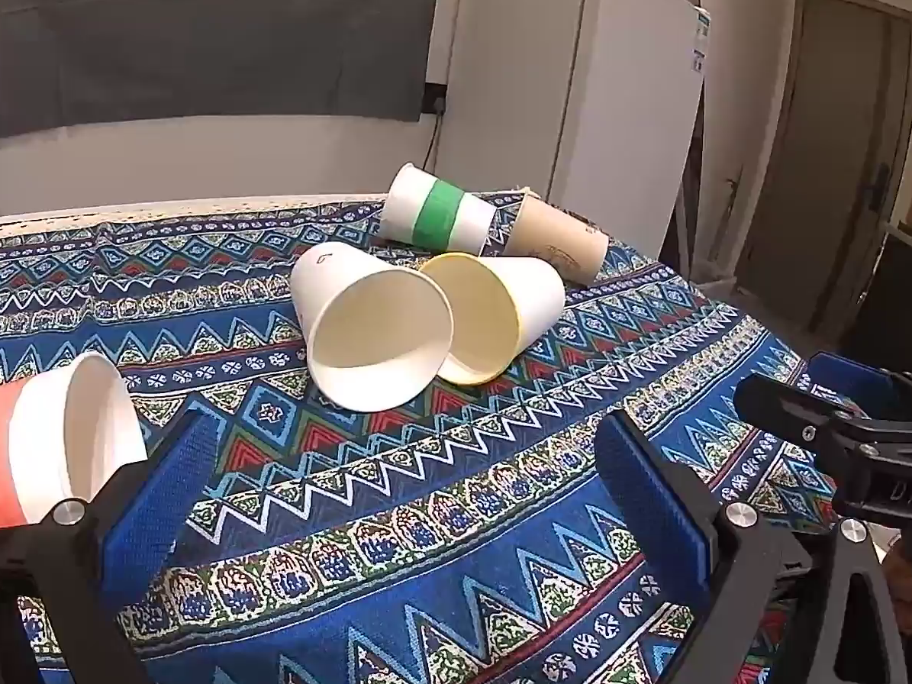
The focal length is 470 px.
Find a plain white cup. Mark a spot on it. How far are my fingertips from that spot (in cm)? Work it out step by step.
Where the fingertips would meet: at (402, 404), depth ≈ 13.1 cm
Plain white cup: at (376, 324), depth ≈ 24.1 cm
Ahead = object depth - fingertip depth = 24.1 - 13.1 = 11.0 cm
Right of the fingertips ≈ -1.3 cm
Down from the fingertips ≈ -1.3 cm
Distance = sqrt(ahead^2 + right^2 + down^2) = sqrt(11.0^2 + (-1.3)^2 + (-1.3)^2) = 11.2 cm
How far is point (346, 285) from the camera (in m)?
0.205
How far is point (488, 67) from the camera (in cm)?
107.1
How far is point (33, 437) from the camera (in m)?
0.095
